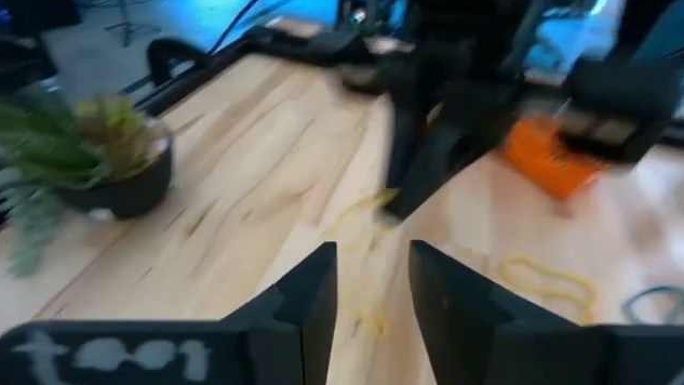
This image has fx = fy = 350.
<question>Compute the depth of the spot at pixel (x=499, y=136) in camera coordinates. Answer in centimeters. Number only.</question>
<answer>18.2</answer>
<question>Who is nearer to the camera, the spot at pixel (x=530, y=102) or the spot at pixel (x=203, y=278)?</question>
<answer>spot at pixel (x=530, y=102)</answer>
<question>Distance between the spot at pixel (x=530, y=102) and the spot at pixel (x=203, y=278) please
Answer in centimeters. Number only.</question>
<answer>25.2</answer>
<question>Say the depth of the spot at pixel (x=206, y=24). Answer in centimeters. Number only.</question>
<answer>306.8</answer>
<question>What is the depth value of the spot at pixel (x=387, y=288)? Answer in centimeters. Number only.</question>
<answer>28.0</answer>
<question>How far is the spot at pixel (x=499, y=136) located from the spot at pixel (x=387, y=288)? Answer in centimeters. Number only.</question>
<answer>15.1</answer>
